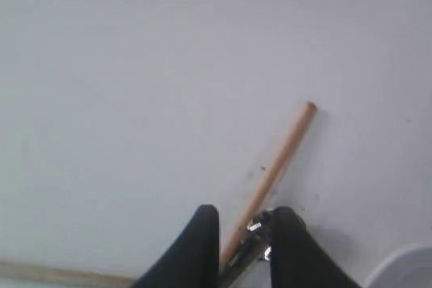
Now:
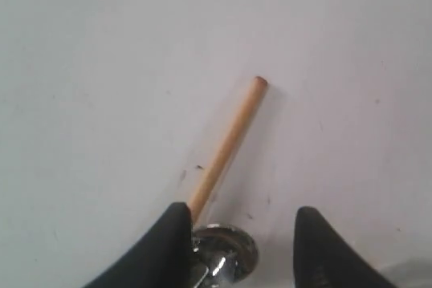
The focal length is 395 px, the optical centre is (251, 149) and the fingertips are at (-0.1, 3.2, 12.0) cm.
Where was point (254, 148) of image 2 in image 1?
[305, 156]
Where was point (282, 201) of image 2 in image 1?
[329, 198]
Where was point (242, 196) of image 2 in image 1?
[296, 192]
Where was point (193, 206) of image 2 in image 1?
[256, 196]
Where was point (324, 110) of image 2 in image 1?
[364, 127]
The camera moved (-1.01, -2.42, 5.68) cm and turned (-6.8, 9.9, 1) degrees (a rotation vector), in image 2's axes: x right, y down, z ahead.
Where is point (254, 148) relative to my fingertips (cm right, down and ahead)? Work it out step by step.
In image 1: (305, 156)
Lens distortion: small
Without the rotation = (305, 156) rotated by (6.8, -9.9, -1) degrees = (236, 109)
Shift in y = 109 - 148 = -39 px
Pixels from centre = 109 - 149 = -40 px
Depth = (focal length * move down - pixels from centre * move ahead) / shift = (395 * (-2.42) - (-40) * 5.68) / (-39) = (-955.9 - (-227.2)) / (-39) = -728.7 / (-39) = 18.7 cm
Right of the camera = (x - centre x) * depth / focal length = (254 - 251) * 18.7 / 395 = 0.1 cm
Down from the camera = (y - centre y) * depth / focal length = (148 - 149) * 18.7 / 395 = 0.0 cm
Offset = (right, down, depth) - fingertips = (0.1, 0.0, 18.7) - (-0.1, 3.2, 12.0) = (0.2, -3.2, 6.7) cm
Between the fingers? no
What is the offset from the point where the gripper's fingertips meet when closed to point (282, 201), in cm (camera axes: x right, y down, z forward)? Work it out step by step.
In image 1: (329, 198)
Lens distortion: small
Without the rotation = (329, 198) rotated by (6.8, -9.9, -1) degrees = (260, 150)
Shift in y = 150 - 201 = -51 px
Pixels from centre = 150 - 149 = 1 px
Depth = (focal length * move down - pixels from centre * move ahead) / shift = (395 * (-2.42) - 1 * 5.68) / (-51) = (-955.9 - 5.68) / (-51) = -961.58 / (-51) = 18.9 cm
Right of the camera = (x - centre x) * depth / focal length = (282 - 251) * 18.9 / 395 = 1.5 cm
Down from the camera = (y - centre y) * depth / focal length = (201 - 149) * 18.9 / 395 = 2.5 cm
Offset = (right, down, depth) - fingertips = (1.5, 2.5, 18.9) - (-0.1, 3.2, 12.0) = (1.6, -0.7, 6.9) cm
Between the fingers? no
